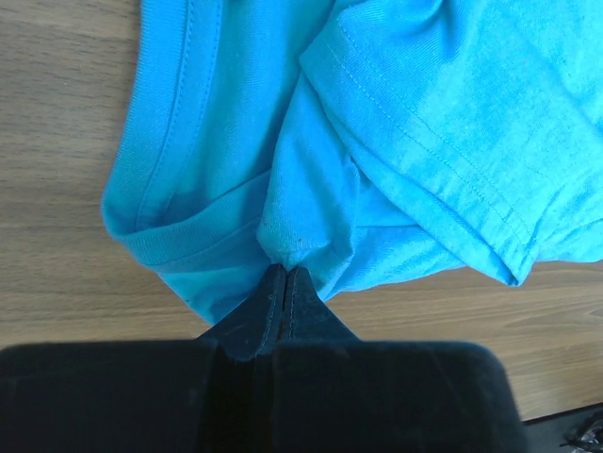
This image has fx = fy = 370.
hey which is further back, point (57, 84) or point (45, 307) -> point (45, 307)
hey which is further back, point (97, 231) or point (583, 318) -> point (583, 318)
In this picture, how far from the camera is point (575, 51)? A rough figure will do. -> 14 cm
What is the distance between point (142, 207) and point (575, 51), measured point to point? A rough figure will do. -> 17 cm
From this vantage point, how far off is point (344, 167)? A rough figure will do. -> 14 cm
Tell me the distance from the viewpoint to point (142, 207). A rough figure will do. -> 13 cm
